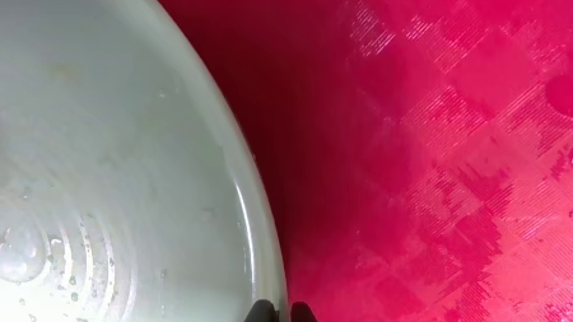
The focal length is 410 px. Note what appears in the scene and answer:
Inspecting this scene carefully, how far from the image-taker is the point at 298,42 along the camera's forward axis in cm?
9.2

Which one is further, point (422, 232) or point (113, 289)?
point (113, 289)

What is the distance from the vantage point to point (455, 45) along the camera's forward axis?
8.4cm

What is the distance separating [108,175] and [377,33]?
7.5 cm

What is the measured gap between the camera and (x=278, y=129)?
9.8cm

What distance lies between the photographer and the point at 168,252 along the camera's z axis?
0.359ft

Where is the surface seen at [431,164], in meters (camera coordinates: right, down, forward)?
(0.032, 0.001, 0.091)

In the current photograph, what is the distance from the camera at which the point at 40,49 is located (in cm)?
10.2

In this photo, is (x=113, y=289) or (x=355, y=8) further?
(x=113, y=289)

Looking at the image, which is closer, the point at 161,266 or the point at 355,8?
the point at 355,8

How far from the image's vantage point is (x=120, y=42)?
0.10 meters

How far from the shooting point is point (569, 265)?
0.09 m

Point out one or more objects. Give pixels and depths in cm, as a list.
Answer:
- tray (488, 134): 8.7 cm
- plate (55, 147): 10.9 cm

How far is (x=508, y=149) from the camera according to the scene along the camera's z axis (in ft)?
0.28

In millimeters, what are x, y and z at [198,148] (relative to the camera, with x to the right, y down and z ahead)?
(-21, -3, 100)

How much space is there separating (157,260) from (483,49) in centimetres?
9.3
